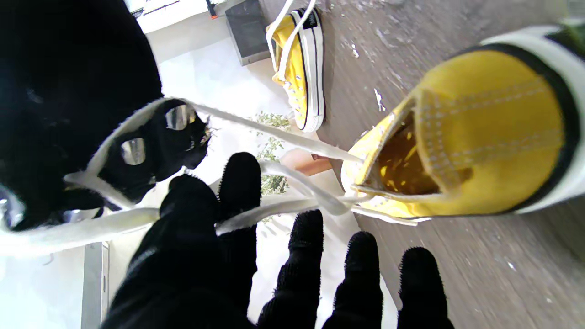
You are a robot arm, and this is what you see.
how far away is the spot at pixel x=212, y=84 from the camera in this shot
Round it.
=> 68 centimetres
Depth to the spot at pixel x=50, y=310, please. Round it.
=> 44 centimetres
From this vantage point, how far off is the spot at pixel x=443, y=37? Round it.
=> 14 centimetres
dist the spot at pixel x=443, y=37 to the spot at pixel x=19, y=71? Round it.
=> 20 centimetres
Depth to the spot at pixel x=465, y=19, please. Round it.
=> 12 centimetres
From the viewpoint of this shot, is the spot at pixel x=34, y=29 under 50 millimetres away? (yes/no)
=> No
